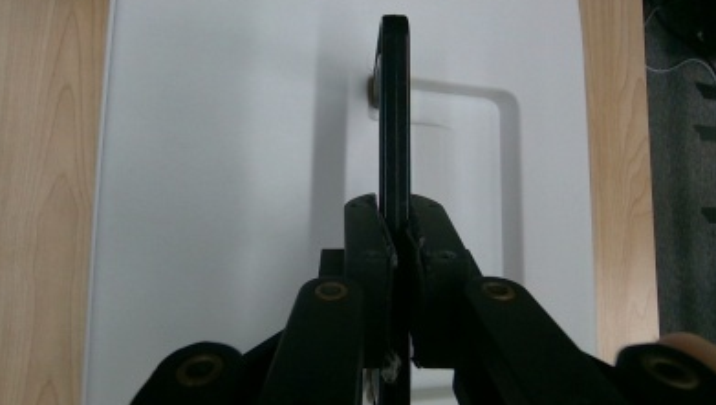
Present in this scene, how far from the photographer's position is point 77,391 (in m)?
0.244

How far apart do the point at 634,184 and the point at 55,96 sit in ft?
1.507

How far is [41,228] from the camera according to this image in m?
0.247

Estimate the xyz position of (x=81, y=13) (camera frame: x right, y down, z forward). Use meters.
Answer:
(-0.183, -0.125, 0.263)

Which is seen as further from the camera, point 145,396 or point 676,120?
point 676,120

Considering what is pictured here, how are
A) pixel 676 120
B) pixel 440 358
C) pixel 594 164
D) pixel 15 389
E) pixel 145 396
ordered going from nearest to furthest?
1. pixel 145 396
2. pixel 440 358
3. pixel 15 389
4. pixel 594 164
5. pixel 676 120

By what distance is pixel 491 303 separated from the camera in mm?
70

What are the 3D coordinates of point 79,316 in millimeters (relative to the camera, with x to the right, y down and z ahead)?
(-175, 72, 248)

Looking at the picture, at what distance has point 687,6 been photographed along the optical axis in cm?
124.4

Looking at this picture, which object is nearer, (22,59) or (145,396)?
(145,396)

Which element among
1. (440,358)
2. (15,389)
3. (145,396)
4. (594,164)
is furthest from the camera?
(594,164)

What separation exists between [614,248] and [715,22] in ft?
4.399

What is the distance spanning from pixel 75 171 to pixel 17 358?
118mm

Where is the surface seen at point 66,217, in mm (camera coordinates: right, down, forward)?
(-185, 9, 251)

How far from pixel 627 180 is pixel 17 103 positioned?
18.56 inches

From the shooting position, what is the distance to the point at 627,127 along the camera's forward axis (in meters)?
0.361

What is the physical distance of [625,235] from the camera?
35.0 cm

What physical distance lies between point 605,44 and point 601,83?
0.037 metres

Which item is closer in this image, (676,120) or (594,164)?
(594,164)

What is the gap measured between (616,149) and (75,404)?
456 mm

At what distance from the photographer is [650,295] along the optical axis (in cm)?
35.1

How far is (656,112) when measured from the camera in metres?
1.182

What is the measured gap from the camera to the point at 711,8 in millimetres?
1202
